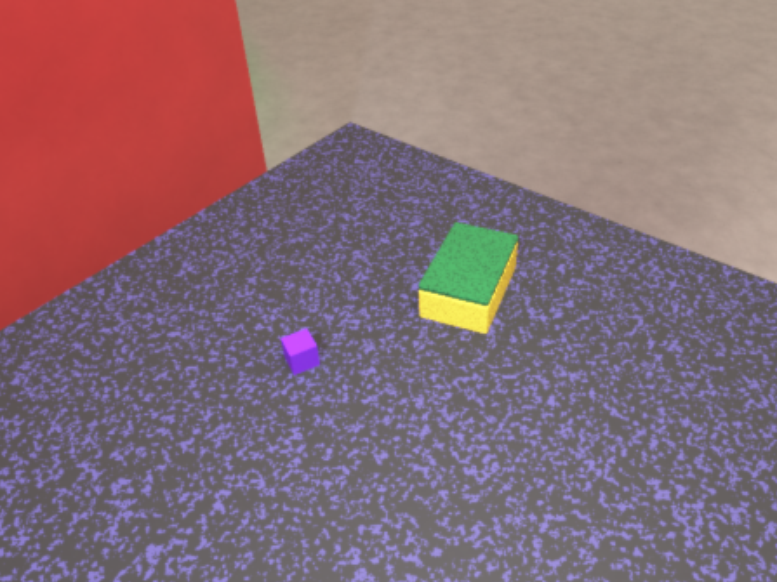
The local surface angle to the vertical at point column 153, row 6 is 0°.
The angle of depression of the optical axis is 42°.
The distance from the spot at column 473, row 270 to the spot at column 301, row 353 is 16.4 centimetres.
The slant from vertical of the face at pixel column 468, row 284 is 90°.
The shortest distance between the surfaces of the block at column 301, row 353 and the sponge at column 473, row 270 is 9.8 centimetres.
